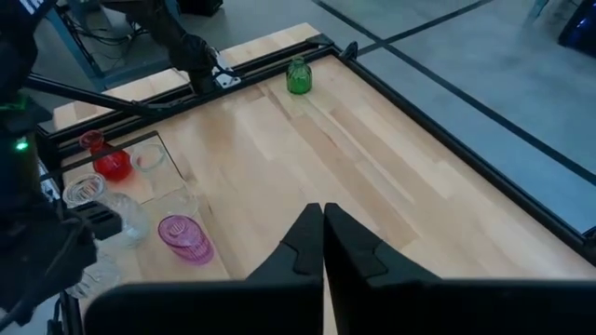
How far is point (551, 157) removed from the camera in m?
1.674

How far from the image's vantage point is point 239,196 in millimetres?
579

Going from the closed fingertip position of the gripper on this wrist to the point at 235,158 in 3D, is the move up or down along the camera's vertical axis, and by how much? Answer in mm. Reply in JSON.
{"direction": "up", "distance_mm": 35}

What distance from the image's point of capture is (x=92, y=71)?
1.806 metres

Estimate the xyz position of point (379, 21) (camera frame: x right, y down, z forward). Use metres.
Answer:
(0.739, -1.284, 2.660)

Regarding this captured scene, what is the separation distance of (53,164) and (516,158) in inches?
80.33

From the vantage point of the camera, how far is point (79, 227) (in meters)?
0.253

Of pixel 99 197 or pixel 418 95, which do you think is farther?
pixel 418 95

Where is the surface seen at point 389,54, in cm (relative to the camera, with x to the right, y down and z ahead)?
(73.1, -87.6, 234.7)

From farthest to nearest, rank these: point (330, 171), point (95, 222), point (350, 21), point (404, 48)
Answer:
point (350, 21) → point (404, 48) → point (330, 171) → point (95, 222)

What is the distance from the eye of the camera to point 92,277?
1.445 feet

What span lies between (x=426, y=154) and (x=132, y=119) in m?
0.663

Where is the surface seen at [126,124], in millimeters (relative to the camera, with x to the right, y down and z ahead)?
(-393, -98, 694)

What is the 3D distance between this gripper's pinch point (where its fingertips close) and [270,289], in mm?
75

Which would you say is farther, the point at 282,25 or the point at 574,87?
the point at 282,25

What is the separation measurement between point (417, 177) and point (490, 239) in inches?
6.30

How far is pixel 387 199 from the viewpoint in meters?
0.562

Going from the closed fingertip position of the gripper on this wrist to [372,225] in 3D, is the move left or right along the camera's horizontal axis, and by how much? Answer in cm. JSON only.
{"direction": "right", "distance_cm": 12.3}

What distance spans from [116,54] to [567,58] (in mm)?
3266

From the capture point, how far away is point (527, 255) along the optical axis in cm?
48.6

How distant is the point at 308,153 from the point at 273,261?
57.6cm

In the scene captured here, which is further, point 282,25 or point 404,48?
point 282,25

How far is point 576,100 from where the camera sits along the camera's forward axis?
1.953 m

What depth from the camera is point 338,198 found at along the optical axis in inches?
22.34

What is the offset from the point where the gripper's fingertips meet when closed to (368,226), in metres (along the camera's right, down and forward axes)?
(0.116, 0.087, 0.420)

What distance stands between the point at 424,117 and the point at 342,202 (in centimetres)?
28.9

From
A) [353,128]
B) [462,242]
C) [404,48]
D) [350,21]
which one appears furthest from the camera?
[350,21]
